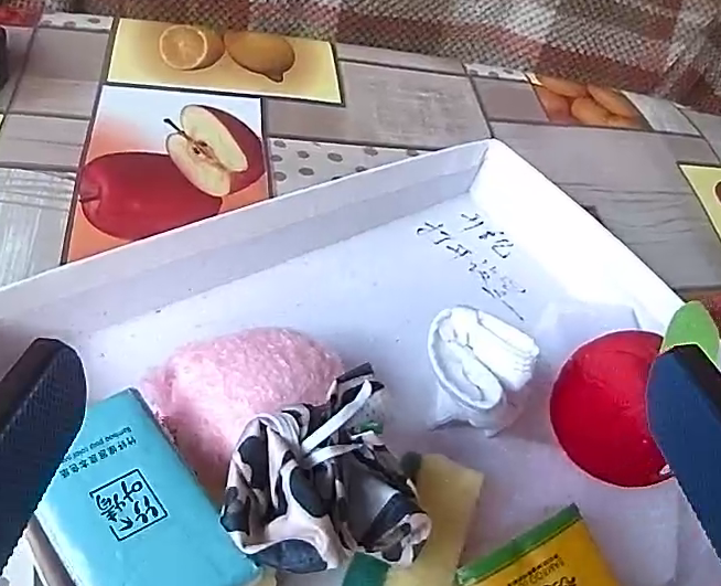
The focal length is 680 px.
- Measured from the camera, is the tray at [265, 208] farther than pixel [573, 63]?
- No
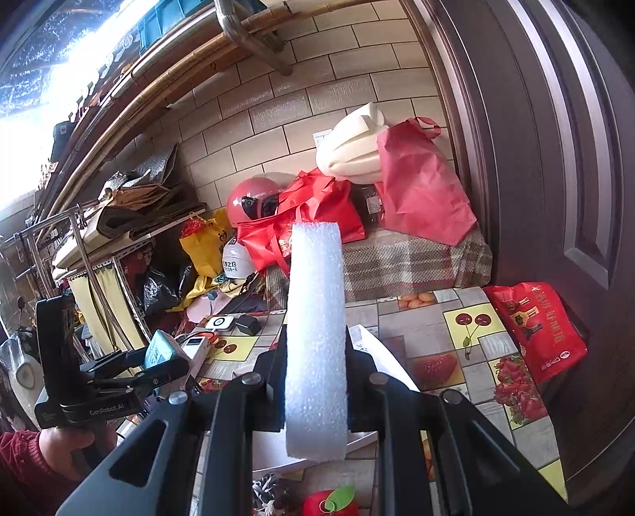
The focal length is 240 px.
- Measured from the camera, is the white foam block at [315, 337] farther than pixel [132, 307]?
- No
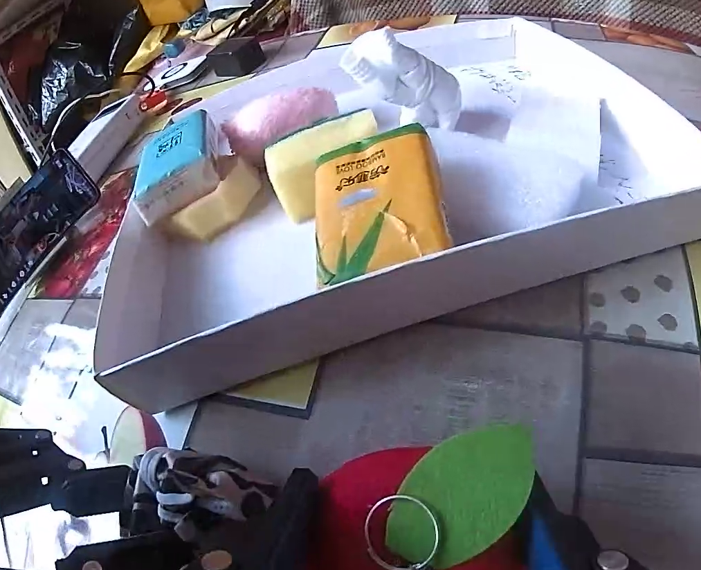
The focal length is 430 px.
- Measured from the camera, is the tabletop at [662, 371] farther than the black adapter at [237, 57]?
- No
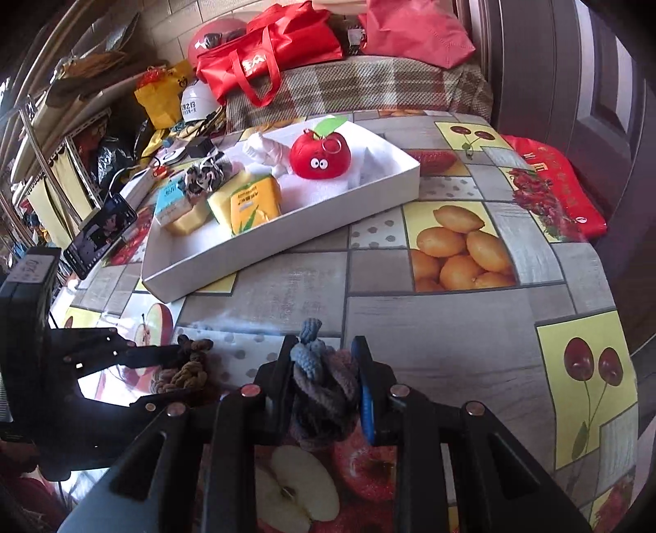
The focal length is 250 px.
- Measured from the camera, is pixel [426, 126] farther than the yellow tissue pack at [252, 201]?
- Yes
